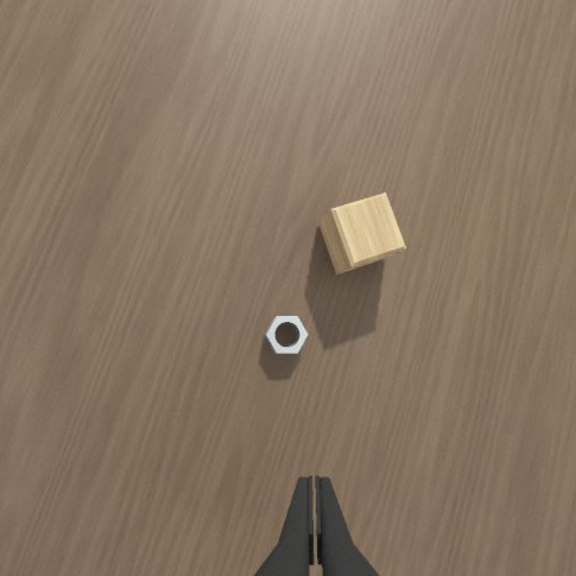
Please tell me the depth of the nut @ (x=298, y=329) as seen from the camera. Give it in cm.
17
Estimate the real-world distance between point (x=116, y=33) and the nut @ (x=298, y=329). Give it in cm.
13
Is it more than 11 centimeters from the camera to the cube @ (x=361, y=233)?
Yes.
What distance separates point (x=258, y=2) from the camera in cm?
19
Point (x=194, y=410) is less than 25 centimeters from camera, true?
Yes.
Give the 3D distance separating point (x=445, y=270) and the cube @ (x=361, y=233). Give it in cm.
5
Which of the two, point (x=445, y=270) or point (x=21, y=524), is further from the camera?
point (x=445, y=270)
